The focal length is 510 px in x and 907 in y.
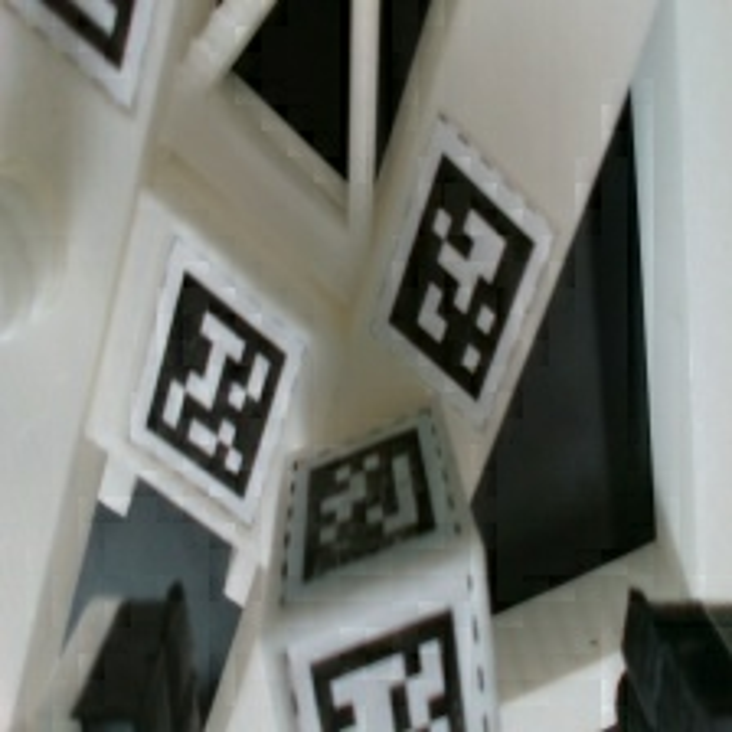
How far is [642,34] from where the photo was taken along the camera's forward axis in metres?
0.089

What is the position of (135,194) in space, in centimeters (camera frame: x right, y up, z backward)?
(-4.1, 1.6, -9.0)

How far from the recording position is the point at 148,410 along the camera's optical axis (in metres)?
0.098

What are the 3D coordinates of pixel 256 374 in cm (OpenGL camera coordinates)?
(-2.2, -0.2, -9.8)

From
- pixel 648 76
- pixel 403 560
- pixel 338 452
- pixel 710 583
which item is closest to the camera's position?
pixel 403 560

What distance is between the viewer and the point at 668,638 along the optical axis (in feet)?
0.247

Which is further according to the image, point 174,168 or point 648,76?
point 648,76

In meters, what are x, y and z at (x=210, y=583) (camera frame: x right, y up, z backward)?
(-0.069, -0.054, -0.224)

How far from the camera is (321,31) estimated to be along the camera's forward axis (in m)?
0.180

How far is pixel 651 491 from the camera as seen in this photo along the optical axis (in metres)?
0.222

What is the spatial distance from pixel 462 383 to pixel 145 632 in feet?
0.195

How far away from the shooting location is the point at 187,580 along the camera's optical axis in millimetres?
223

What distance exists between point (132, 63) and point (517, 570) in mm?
193

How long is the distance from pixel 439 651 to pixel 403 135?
5.7 centimetres

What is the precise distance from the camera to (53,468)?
9.8cm

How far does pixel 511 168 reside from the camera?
9.2 centimetres

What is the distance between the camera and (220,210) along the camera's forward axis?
0.097m

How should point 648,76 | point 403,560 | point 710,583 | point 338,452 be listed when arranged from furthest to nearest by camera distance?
1. point 710,583
2. point 648,76
3. point 338,452
4. point 403,560

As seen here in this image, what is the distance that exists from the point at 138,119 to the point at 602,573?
21.2cm

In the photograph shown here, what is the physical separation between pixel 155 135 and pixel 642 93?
163mm

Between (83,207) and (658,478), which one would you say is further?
(658,478)

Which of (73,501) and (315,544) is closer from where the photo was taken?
(315,544)

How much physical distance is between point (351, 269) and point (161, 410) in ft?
0.128
